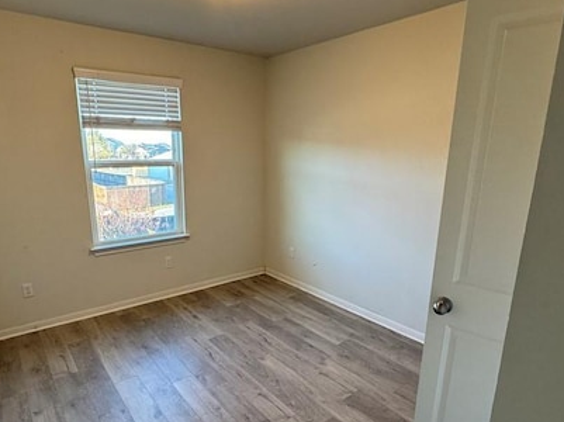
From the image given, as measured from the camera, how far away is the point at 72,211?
3011 mm

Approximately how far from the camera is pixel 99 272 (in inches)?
127

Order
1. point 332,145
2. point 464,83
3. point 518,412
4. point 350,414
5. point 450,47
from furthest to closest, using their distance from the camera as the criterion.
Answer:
point 332,145, point 450,47, point 350,414, point 464,83, point 518,412

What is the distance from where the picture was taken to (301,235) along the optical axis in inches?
158

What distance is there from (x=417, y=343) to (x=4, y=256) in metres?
3.30

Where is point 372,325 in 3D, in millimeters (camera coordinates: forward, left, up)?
(3274, -780, -1022)

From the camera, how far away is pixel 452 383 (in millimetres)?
1540

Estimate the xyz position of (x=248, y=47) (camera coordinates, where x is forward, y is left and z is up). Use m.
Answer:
(3.66, 0.34, 1.54)

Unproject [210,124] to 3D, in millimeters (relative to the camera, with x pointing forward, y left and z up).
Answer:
(3773, 736, 853)

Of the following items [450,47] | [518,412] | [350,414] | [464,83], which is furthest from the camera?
[450,47]

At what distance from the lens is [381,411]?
2158mm

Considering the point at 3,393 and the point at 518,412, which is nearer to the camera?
the point at 518,412

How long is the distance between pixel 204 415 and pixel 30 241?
198 centimetres

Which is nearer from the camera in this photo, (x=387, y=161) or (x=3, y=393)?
(x=3, y=393)

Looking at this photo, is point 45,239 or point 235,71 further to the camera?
point 235,71

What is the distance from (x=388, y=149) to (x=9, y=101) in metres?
2.90

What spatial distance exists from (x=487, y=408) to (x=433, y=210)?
5.43 feet

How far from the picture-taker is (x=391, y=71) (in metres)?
3.05

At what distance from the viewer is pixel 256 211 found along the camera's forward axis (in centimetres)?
435

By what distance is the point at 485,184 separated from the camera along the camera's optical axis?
4.56 feet

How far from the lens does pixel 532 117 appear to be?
1.28m

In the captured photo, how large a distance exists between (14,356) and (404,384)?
2.75m

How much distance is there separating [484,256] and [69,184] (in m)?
2.96
